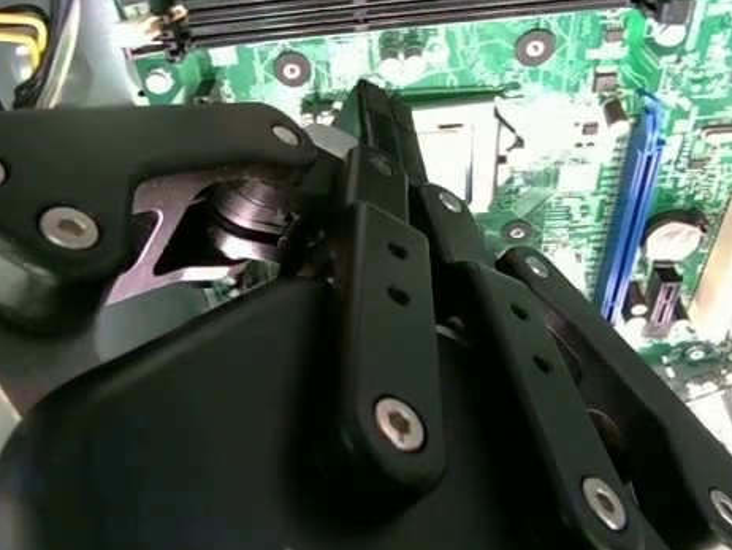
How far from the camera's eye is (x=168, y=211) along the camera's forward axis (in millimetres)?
100

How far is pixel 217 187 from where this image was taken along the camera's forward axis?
11.5 centimetres

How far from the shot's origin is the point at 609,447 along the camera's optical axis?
110mm

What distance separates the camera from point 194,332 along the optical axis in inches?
2.98

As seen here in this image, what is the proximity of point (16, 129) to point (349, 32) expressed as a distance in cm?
12.3

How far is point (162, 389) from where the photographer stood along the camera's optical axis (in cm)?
6.6

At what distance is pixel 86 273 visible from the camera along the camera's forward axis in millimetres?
69

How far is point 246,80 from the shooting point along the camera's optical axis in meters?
0.197

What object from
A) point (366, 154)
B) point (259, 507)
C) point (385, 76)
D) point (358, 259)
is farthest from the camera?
point (385, 76)

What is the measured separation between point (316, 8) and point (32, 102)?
0.298 feet

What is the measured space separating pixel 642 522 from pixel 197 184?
0.080 meters

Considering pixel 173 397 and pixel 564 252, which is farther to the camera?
pixel 564 252

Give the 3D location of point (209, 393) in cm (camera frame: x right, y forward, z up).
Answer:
(-1.7, 6.9, -1.3)

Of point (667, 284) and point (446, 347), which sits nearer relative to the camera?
point (446, 347)

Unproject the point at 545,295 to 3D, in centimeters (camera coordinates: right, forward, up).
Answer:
(3.5, 12.5, -0.4)

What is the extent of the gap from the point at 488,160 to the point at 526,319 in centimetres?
12.1

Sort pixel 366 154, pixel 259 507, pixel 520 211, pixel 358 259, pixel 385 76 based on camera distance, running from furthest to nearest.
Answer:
pixel 520 211 > pixel 385 76 > pixel 366 154 > pixel 358 259 > pixel 259 507

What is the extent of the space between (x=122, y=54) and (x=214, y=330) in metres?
0.159

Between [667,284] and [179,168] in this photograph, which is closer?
[179,168]

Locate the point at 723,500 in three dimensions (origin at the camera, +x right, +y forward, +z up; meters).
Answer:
(0.052, 0.097, -0.033)

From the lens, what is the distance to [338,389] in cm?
7.1

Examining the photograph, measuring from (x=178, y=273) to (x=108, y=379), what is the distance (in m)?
0.046

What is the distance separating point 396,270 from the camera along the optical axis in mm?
95
